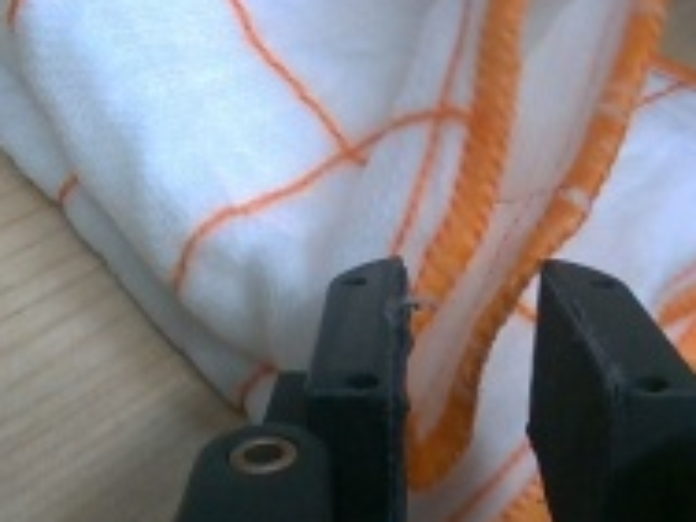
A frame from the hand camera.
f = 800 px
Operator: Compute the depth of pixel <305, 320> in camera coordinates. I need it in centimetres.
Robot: 10.5 centimeters
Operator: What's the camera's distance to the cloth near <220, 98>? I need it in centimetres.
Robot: 12.4 centimeters
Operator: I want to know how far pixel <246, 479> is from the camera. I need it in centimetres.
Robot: 6.6 centimeters
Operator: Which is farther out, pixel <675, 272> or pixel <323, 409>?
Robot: Pixel <675, 272>
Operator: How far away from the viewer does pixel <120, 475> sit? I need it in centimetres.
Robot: 11.2 centimeters
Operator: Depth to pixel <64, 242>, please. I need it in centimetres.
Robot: 13.2 centimeters
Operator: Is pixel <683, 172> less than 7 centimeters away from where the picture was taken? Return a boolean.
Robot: False
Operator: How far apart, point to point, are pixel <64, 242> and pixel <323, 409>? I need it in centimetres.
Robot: 7.6 centimeters
